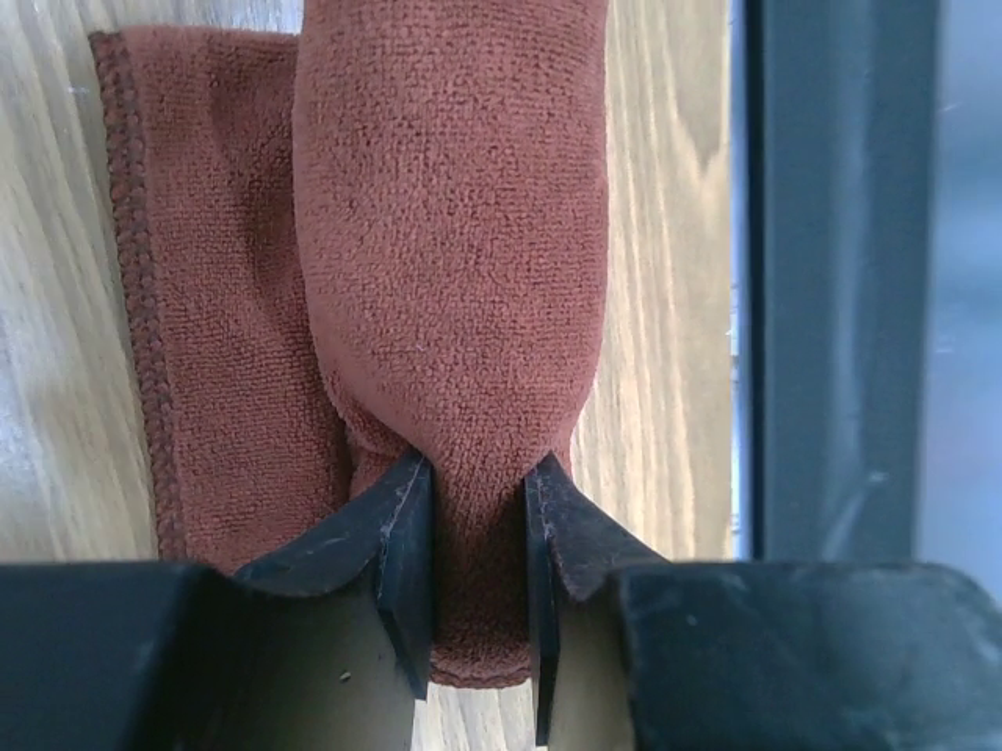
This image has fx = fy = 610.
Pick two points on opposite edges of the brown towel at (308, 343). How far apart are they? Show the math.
Actual size ~ 10.1 cm
Opposite edges: (134, 345), (599, 341)
Apparent size = sqrt((599 - 134)**2 + (345 - 341)**2) = 465 px
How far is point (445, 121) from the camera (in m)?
0.109
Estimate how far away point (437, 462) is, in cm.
12.1
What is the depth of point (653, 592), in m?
0.036
